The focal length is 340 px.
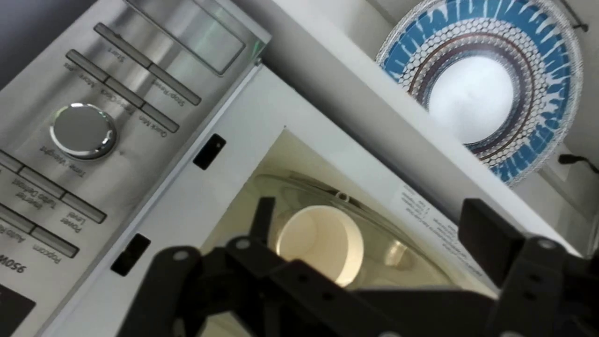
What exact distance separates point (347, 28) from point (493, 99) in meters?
0.32

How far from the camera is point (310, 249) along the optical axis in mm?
393

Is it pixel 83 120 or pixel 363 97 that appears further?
pixel 363 97

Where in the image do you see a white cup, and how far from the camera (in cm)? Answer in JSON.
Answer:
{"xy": [323, 236], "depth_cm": 38.0}

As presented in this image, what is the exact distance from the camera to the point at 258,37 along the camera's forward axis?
223 mm

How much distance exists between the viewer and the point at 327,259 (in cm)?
37.8

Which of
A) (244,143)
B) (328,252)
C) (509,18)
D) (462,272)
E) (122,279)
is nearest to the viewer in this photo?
(122,279)

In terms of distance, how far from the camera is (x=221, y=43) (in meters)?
0.21

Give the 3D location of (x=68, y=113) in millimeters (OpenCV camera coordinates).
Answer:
(-116, -28, 170)

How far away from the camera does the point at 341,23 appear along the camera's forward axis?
682 mm

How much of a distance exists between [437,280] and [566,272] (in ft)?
0.96

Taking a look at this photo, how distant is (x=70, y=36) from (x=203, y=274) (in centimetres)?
15.7

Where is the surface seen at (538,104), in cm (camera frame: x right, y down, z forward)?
(47.4, -13.0, 69.0)

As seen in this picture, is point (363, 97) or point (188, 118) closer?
point (188, 118)

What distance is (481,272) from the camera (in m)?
0.33

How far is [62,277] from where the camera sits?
171 millimetres

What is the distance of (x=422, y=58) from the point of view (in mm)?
641

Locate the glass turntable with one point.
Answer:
(402, 261)

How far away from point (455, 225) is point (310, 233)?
5.90 inches
